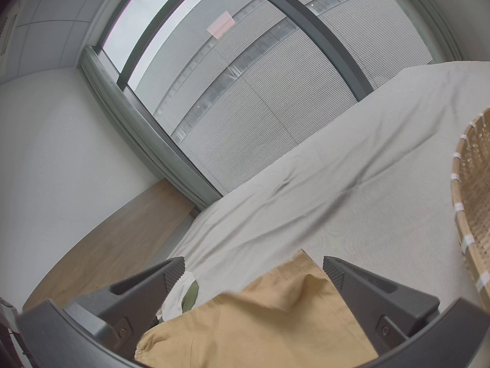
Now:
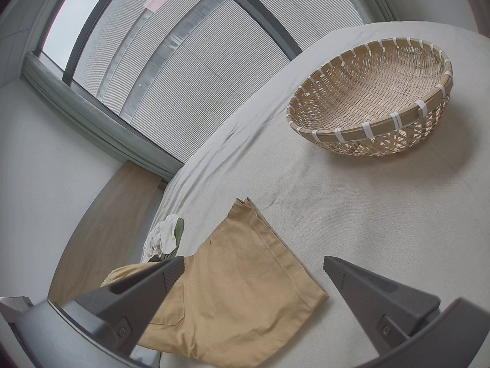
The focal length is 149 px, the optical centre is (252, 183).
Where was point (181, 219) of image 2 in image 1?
[196, 285]
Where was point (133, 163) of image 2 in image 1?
[169, 183]
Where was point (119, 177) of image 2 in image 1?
[151, 194]
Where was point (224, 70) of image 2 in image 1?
[283, 103]
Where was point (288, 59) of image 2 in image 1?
[355, 100]
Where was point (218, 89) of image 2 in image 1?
[274, 124]
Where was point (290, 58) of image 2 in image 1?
[358, 98]
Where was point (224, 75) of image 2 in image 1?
[283, 108]
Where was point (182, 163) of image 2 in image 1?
[220, 195]
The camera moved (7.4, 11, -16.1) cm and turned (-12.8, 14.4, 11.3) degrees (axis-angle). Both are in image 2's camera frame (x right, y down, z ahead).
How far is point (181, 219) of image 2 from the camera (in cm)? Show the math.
Match in image 1: (196, 285)
Lens distortion: too large to triangulate
Depth ≈ 55.5 cm
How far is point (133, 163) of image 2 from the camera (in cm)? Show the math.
Match in image 1: (169, 183)
Lens distortion: too large to triangulate
Depth ≈ 117.3 cm
